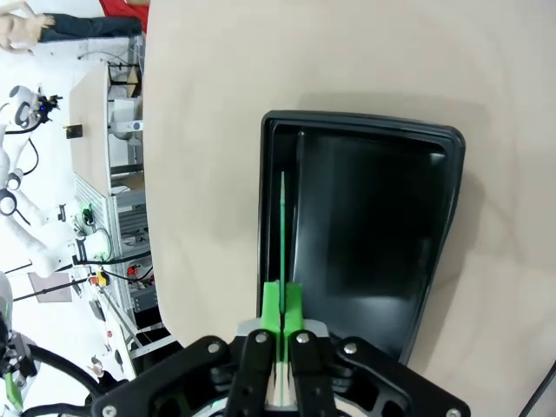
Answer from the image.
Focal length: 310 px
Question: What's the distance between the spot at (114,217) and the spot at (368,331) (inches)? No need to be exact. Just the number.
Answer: 53

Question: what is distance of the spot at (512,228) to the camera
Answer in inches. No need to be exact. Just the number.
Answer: 5

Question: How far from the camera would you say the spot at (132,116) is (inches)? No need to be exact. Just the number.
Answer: 68

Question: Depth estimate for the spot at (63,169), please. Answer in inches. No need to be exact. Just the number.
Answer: 89

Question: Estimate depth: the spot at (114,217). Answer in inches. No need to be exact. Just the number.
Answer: 51

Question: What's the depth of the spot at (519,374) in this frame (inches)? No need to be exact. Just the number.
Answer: 5

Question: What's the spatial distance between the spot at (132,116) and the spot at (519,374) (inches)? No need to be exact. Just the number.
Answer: 80

